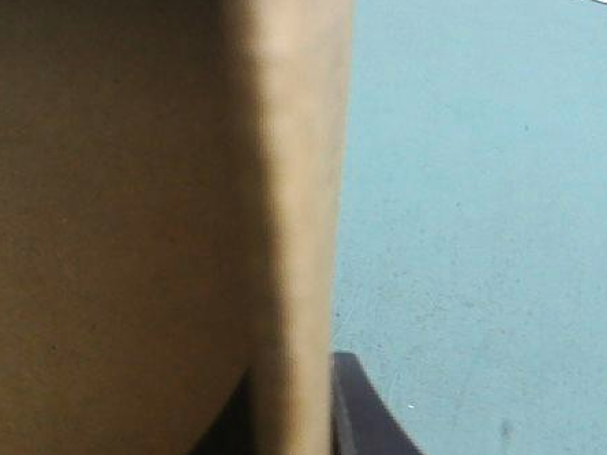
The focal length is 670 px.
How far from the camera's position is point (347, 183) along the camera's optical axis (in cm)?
44.7

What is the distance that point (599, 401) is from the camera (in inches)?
16.69

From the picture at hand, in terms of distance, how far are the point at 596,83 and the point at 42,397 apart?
18.53 inches

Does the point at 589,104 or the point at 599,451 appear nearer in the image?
the point at 599,451

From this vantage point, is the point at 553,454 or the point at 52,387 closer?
the point at 52,387

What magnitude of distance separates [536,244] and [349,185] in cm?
13.2

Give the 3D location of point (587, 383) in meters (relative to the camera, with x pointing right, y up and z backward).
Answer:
(0.177, -0.098, -0.427)

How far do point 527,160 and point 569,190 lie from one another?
3.6 cm

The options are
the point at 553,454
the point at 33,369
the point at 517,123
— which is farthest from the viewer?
the point at 517,123

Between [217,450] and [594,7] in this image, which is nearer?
[217,450]

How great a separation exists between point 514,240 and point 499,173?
0.164 ft

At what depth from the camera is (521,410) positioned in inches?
16.22

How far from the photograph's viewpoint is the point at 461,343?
1.380 ft

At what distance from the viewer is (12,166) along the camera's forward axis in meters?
0.177

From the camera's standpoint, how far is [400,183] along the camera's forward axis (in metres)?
0.455

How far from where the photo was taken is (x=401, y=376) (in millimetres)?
405

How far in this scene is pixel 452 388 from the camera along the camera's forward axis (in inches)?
16.09

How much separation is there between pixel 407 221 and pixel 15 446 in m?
0.300

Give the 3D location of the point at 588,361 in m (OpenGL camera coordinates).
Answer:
(0.180, -0.085, -0.433)

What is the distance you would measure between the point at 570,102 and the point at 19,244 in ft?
1.441

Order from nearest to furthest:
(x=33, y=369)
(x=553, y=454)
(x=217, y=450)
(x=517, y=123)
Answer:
(x=217, y=450)
(x=33, y=369)
(x=553, y=454)
(x=517, y=123)

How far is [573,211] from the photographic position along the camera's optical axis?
0.473m

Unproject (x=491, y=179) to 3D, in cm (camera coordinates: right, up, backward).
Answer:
(13.1, 3.4, -47.0)
